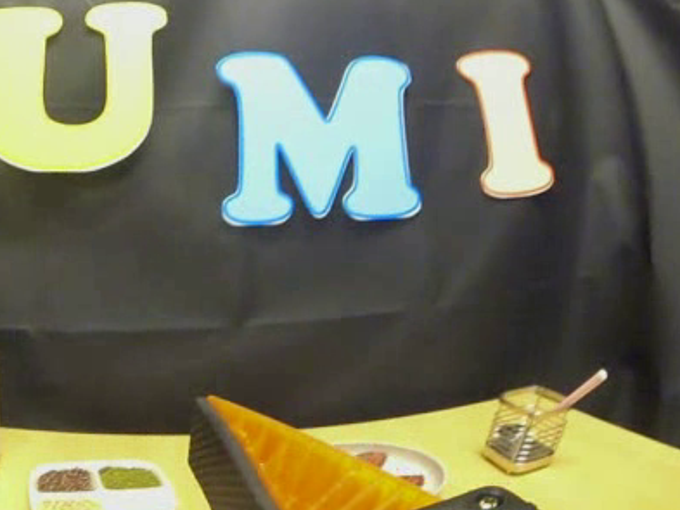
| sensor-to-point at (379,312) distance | 35.8 in. |
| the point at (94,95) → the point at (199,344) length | 17.5 in. |
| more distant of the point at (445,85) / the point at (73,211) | The point at (445,85). |
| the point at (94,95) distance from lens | 28.7 in. |
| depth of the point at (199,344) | 31.3 in. |
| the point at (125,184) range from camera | 29.4 in. |
